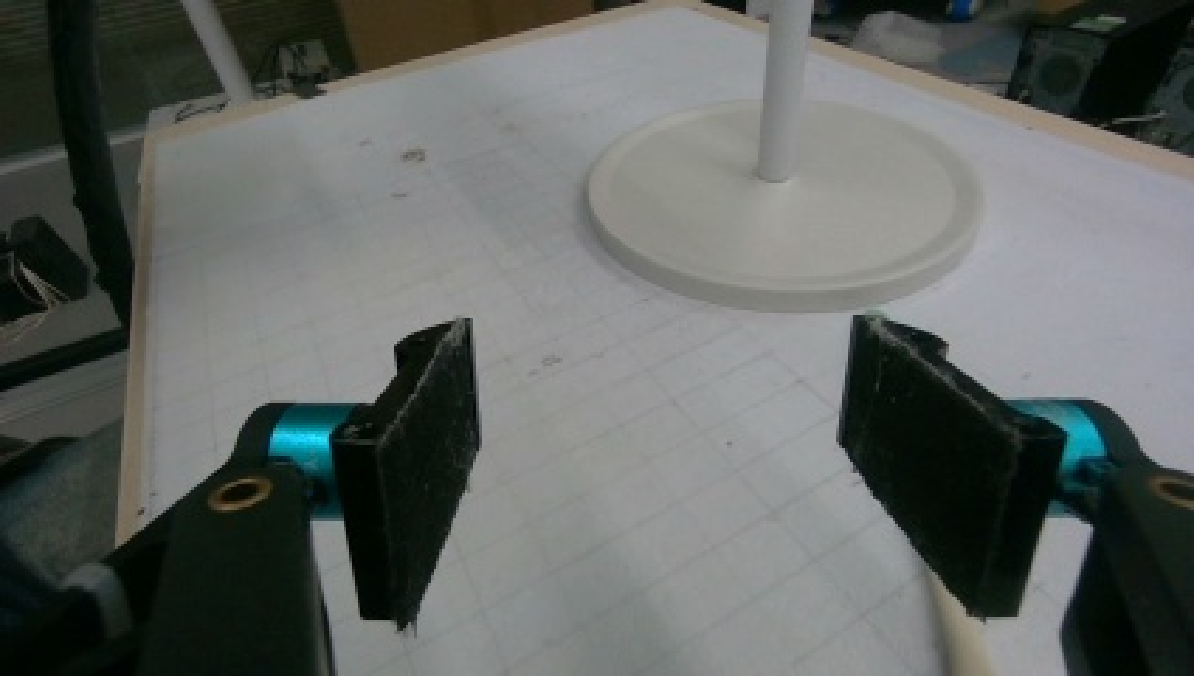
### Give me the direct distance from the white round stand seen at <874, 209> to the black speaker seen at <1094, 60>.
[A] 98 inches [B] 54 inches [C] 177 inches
B

